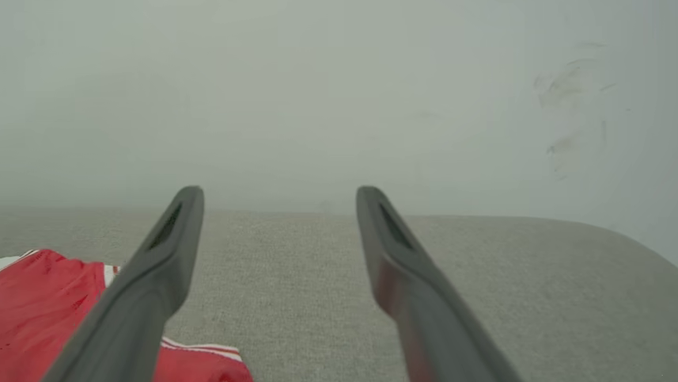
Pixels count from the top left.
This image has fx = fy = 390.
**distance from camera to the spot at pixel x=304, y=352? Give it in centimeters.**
25.7 cm.

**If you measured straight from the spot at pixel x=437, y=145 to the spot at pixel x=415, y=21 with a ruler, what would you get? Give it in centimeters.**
18.5 cm.

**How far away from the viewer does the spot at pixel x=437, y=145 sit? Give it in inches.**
24.2 in.

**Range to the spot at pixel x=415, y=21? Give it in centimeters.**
53.3 cm.

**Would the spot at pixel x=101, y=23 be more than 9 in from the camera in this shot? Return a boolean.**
True

